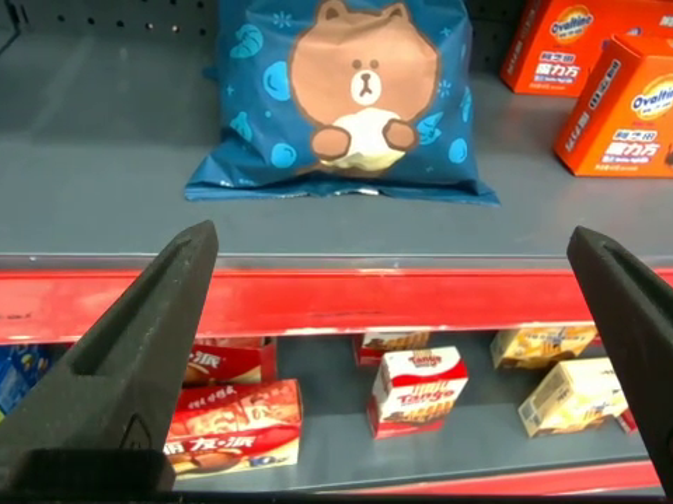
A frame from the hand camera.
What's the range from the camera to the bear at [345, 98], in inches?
approx. 11.1in
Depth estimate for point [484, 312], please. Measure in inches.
approx. 11.8in
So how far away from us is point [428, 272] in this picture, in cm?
approx. 28.3cm
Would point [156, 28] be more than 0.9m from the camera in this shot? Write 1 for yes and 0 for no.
0
